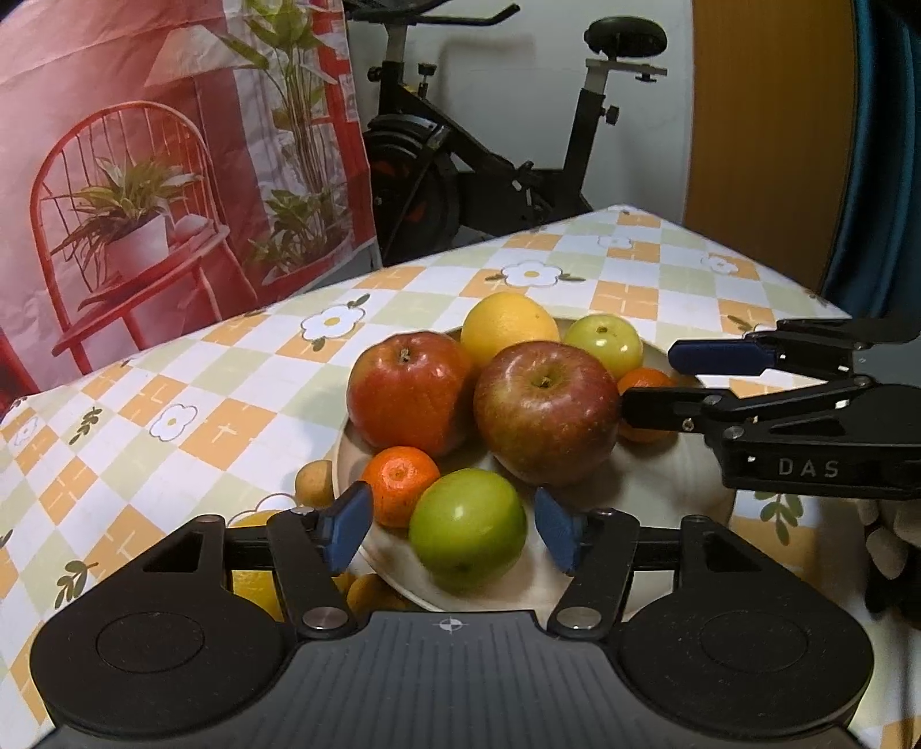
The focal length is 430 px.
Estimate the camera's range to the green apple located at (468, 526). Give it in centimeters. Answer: Around 14.0 centimeters
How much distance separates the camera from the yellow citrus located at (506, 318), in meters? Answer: Around 0.219 meters
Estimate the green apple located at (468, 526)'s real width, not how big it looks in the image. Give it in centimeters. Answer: Around 4.2 centimeters
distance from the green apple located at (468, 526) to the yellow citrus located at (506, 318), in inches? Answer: Around 4.6 inches
